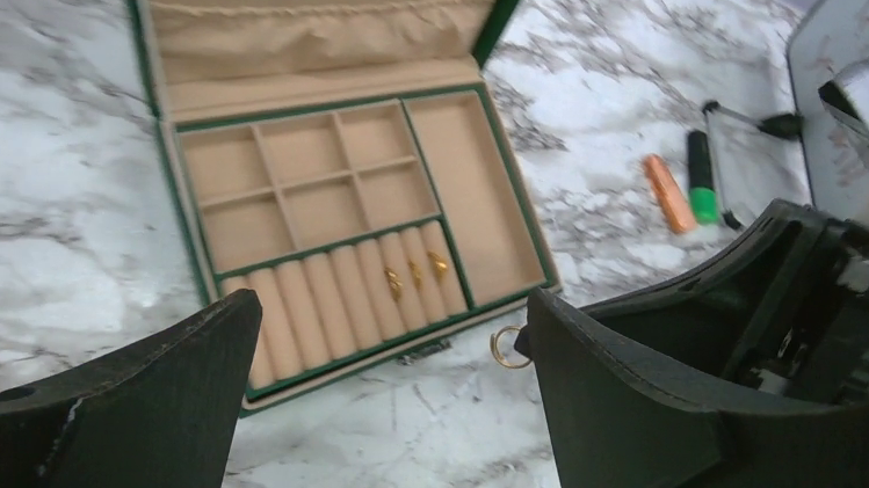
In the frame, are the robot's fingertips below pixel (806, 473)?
No.

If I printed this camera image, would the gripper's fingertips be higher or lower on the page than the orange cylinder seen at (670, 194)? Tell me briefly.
The gripper's fingertips are lower in the camera image.

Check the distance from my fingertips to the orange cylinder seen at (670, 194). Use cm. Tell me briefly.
Roughly 44.0 cm.

